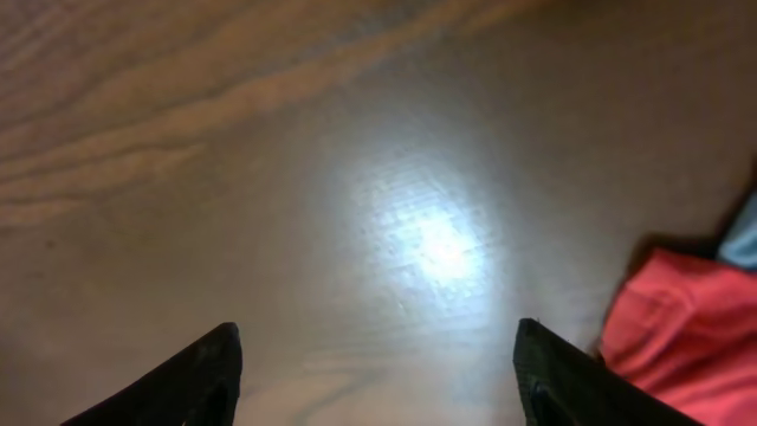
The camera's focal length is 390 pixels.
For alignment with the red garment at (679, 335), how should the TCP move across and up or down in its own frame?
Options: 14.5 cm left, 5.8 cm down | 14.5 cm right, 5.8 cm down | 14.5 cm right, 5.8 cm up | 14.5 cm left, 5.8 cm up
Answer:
14.5 cm right, 5.8 cm down
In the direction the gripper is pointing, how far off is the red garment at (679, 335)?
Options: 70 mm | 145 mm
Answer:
70 mm
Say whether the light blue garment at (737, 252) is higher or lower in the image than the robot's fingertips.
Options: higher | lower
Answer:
higher
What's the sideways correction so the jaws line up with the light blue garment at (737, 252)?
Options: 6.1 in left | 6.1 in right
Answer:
6.1 in right
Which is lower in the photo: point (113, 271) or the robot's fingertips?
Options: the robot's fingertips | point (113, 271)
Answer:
the robot's fingertips
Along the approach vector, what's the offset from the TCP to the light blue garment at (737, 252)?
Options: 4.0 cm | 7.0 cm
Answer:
7.0 cm
